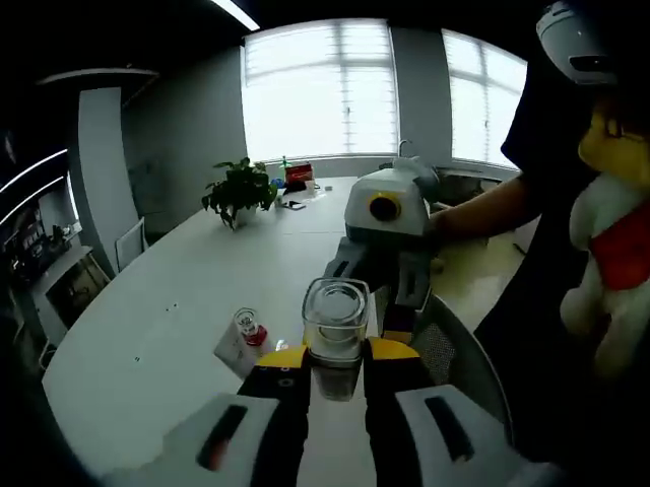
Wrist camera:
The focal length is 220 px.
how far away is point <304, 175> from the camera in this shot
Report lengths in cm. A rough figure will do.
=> 166 centimetres
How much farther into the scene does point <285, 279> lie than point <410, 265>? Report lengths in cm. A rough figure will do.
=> 46 centimetres
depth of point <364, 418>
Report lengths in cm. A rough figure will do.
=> 27 centimetres
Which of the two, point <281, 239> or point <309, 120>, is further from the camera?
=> point <309, 120>
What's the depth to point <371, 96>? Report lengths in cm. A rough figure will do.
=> 199 centimetres
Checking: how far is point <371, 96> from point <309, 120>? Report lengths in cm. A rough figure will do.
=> 77 centimetres
